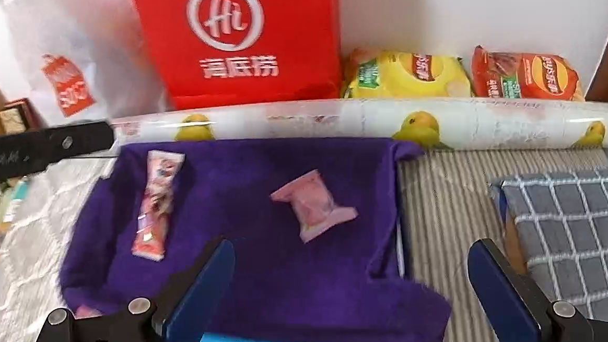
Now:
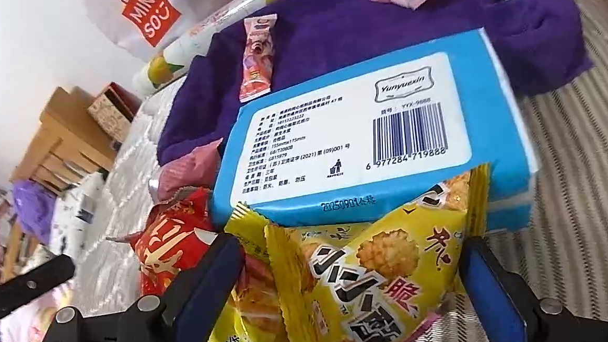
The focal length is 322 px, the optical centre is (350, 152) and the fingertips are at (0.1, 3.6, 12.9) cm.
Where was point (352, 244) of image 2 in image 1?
out of view
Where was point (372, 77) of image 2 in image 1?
out of view
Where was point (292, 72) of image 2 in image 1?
[185, 250]
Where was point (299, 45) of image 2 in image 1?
[197, 211]
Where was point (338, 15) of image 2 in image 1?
[239, 192]
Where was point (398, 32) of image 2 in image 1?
[285, 259]
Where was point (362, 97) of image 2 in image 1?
out of view
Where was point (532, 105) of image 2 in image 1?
out of view
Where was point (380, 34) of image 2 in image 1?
[269, 252]
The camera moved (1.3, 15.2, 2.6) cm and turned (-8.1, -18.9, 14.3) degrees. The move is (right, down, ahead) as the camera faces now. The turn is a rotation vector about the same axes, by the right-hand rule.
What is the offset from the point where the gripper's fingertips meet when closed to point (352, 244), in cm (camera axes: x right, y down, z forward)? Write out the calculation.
Match in image 1: out of view, so can't triangulate
Depth by eye: about 9.8 cm
Right of the camera = (x - centre x) * depth / focal length = (352 - 350) * 9.8 / 322 = 0.1 cm
Down from the camera = (y - centre y) * depth / focal length = (244 - 152) * 9.8 / 322 = 2.8 cm
Offset = (right, down, depth) - fingertips = (0.1, 2.8, 9.8) - (0.1, 3.6, 12.9) = (0.0, -0.8, -3.1) cm
If I closed now, would that point be between the fingertips? maybe
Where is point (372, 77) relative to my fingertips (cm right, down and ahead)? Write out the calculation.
Match in image 1: out of view, so can't triangulate
Depth by eye: about 15.4 cm
Right of the camera = (x - centre x) * depth / focal length = (372 - 350) * 15.4 / 322 = 1.1 cm
Down from the camera = (y - centre y) * depth / focal length = (77 - 152) * 15.4 / 322 = -3.6 cm
Offset = (right, down, depth) - fingertips = (1.1, -3.6, 15.4) - (0.1, 3.6, 12.9) = (1.0, -7.2, 2.5) cm
If I closed now, would that point be between the fingertips? no
